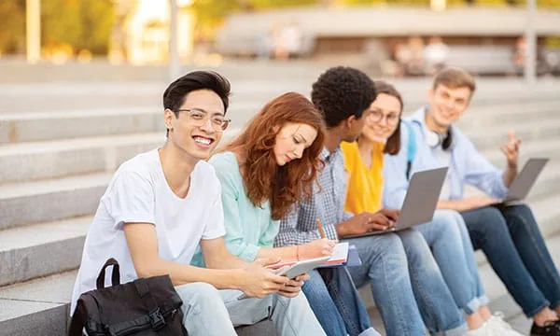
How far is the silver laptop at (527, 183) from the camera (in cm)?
957.9
